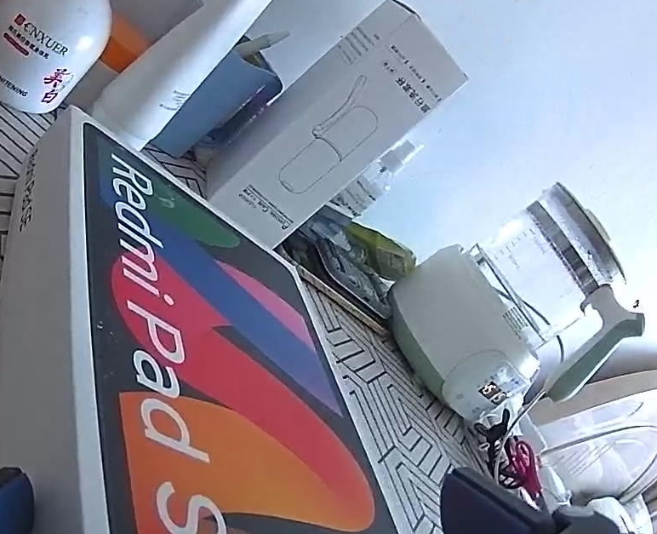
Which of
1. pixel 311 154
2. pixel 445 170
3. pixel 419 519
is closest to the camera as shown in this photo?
pixel 419 519

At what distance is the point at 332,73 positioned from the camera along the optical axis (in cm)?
45.8

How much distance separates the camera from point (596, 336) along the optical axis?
0.566 meters

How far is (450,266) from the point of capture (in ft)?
2.030

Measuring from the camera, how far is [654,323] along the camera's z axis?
122.4 centimetres

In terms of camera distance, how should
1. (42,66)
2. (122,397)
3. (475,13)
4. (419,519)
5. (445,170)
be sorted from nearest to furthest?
(122,397) → (42,66) → (419,519) → (475,13) → (445,170)

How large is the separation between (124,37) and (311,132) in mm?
152

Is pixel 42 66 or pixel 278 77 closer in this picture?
pixel 42 66

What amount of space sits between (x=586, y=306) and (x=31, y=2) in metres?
0.532

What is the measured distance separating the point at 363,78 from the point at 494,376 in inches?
12.08

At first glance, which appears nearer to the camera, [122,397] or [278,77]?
[122,397]

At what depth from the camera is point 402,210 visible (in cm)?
71.1

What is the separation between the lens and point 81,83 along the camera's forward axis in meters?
0.388

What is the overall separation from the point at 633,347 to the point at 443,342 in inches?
34.54

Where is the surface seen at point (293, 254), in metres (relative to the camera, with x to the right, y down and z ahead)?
(-0.030, -0.011, 0.543)

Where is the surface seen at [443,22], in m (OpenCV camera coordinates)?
(0.114, -0.230, 0.565)

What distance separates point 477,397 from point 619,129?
0.419m

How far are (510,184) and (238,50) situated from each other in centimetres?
40.8

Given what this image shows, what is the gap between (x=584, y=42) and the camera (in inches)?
25.11

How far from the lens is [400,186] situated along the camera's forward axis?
2.246 ft

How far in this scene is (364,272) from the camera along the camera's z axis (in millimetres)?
646

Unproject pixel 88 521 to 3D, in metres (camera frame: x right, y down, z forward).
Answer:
(-0.047, 0.051, 0.114)

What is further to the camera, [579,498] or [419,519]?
[579,498]
